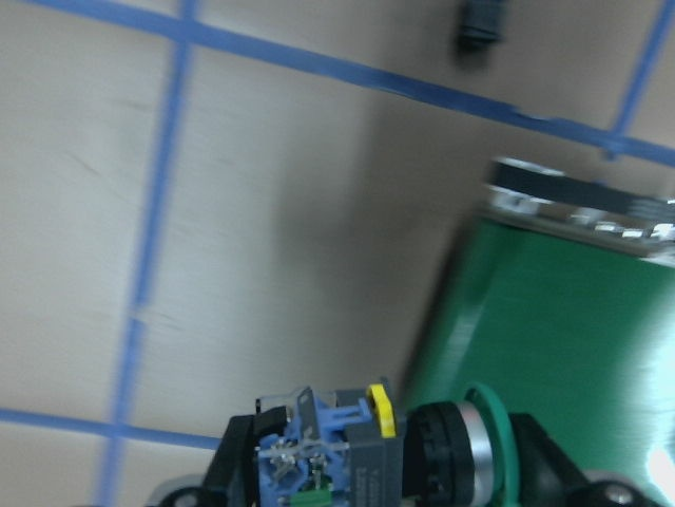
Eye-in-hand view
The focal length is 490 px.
* **the spot at column 635, row 378 or the green-capped button near column 464, row 451 in front:** The green-capped button near column 464, row 451
* **the spot at column 582, row 428 distance from lens:** 9.9 inches
* **camera-to-spot at column 37, row 36 distance:** 9.1 inches
